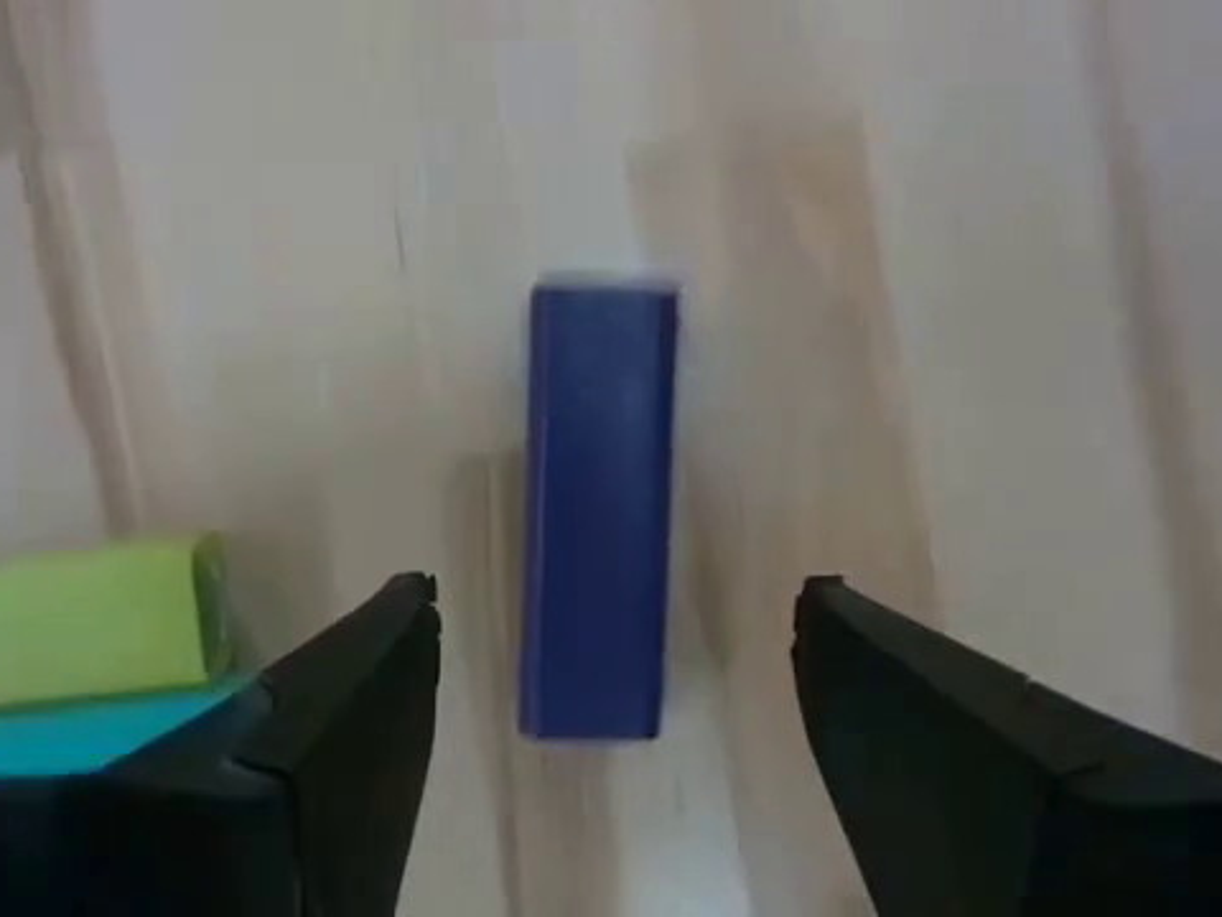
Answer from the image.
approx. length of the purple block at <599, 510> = 0.074m
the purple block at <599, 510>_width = 0.023m
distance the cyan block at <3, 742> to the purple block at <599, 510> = 0.103m
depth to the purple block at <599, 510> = 0.132m
